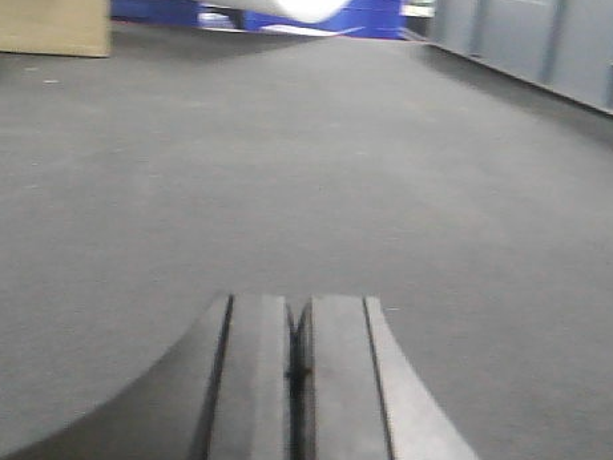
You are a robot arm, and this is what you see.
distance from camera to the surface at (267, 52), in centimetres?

Roughly 113.3 cm.

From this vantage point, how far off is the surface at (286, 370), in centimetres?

Approximately 9.0 cm.

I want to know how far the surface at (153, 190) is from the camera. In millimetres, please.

Depth: 530 mm.

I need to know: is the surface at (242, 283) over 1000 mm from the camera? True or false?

false

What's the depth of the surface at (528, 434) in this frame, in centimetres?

About 31.7 cm from the camera.

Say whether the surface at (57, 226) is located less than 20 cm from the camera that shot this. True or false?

false

